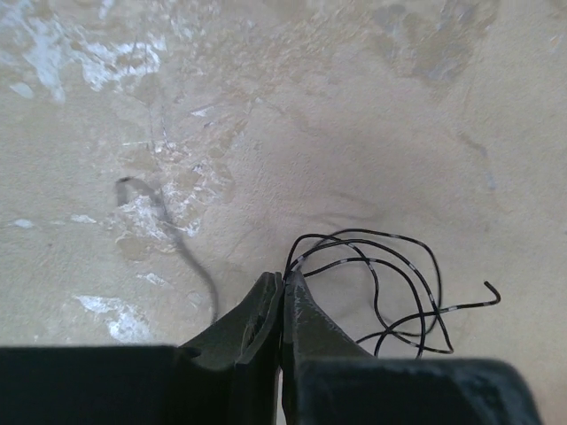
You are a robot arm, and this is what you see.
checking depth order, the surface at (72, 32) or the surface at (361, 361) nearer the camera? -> the surface at (361, 361)
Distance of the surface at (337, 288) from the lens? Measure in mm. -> ~176 millimeters
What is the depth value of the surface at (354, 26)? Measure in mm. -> ~166 millimeters
